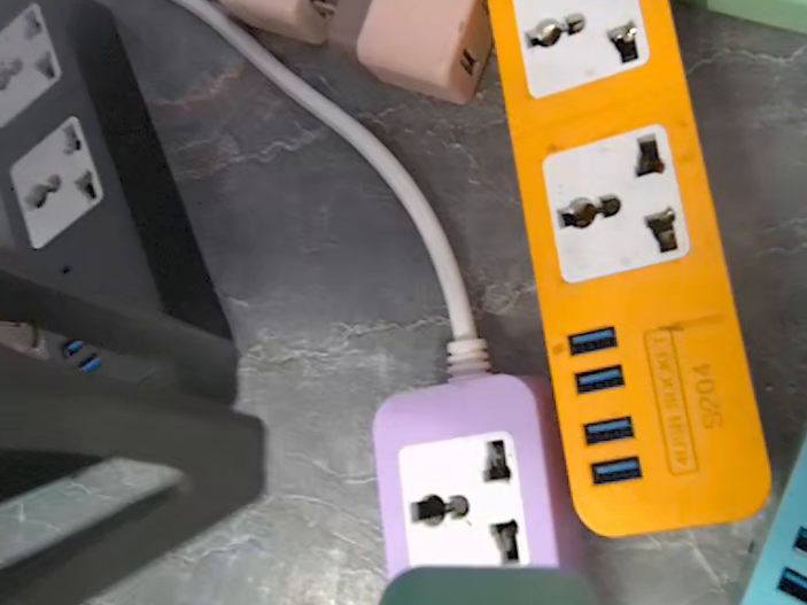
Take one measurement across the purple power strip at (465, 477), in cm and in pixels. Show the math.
True size ≈ 5.1 cm
Edge pixels: (379, 486), (559, 468)
Size in pixels = √((559 − 379)² + (486 − 468)²) = 181 px
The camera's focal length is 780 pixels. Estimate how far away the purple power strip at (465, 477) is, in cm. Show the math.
Distance = focal length × true size ÷ size in pixels = 780 × 5.1 ÷ 181 = 22.0 cm
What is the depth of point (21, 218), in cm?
27.6
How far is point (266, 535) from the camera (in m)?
0.26
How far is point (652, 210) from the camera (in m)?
0.20
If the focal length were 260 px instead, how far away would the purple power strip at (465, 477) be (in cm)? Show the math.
Distance = focal length × true size ÷ size in pixels = 260 × 5.1 ÷ 181 = 7.3 cm
